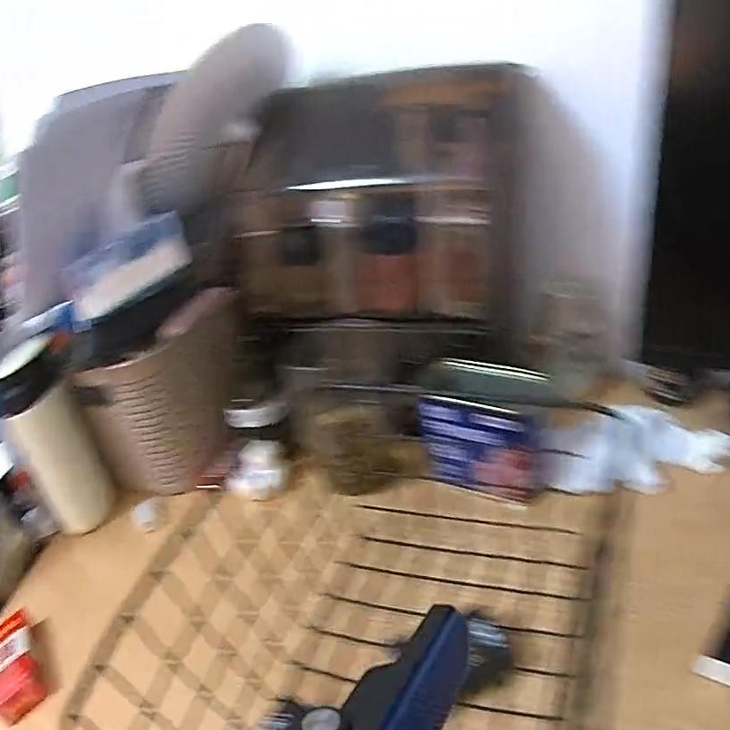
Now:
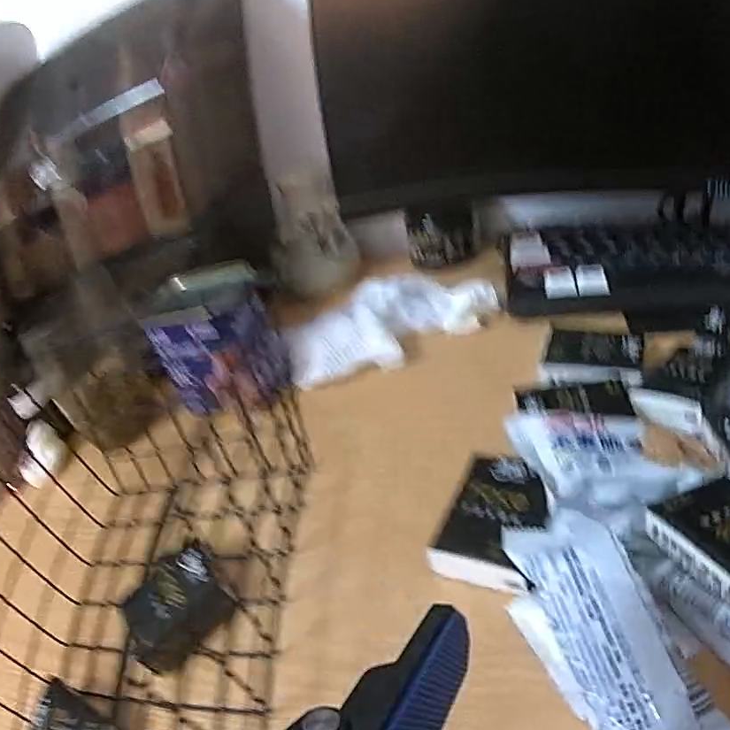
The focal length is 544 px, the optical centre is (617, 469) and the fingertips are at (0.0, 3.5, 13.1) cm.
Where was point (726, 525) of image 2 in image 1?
out of view
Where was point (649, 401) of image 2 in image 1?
out of view
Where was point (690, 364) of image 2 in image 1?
out of view
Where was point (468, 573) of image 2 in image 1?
out of view
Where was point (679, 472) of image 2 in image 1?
out of view
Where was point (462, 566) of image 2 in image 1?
[728, 673]
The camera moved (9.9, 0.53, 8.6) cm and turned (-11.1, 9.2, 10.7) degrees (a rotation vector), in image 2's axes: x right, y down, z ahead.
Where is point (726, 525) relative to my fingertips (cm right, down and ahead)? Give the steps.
Match in image 1: out of view, so can't triangulate
Depth ~ 21.1 cm
Right of the camera = (x - centre x) * depth / focal length = (726 - 617) * 21.1 / 544 = 4.2 cm
Down from the camera = (y - centre y) * depth / focal length = (525 - 469) * 21.1 / 544 = 2.2 cm
From the fingertips = (right, down, depth) - fingertips = (4.2, 2.2, 21.1) - (0.0, 3.5, 13.1) = (4.2, -1.3, 8.0) cm
Between the fingers? no
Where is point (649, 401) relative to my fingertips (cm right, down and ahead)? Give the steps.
Match in image 1: out of view, so can't triangulate
Depth ~ 29.9 cm
Right of the camera = (x - centre x) * depth / focal length = (649 - 617) * 29.9 / 544 = 1.8 cm
Down from the camera = (y - centre y) * depth / focal length = (401 - 469) * 29.9 / 544 = -3.7 cm
From the fingertips = (right, down, depth) - fingertips = (1.8, -3.7, 29.9) - (0.0, 3.5, 13.1) = (1.8, -7.2, 16.8) cm
Between the fingers? no
